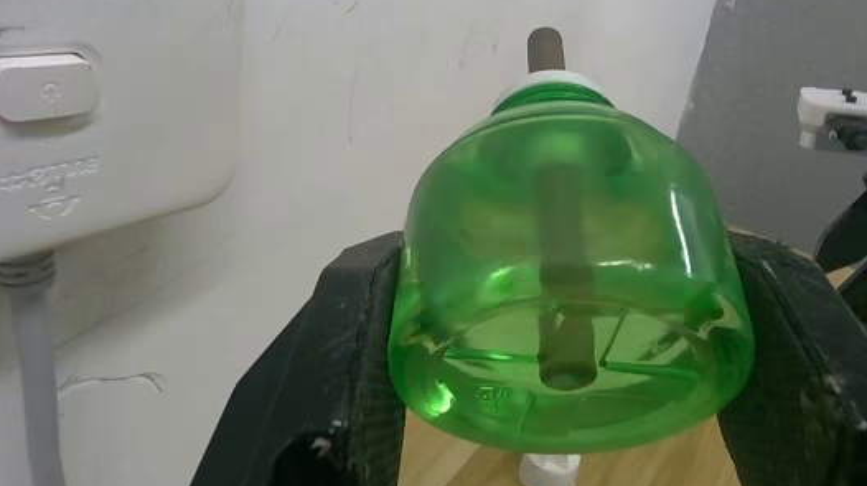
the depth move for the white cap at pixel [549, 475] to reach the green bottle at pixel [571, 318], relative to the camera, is closer
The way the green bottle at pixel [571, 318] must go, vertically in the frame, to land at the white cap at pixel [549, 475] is down.
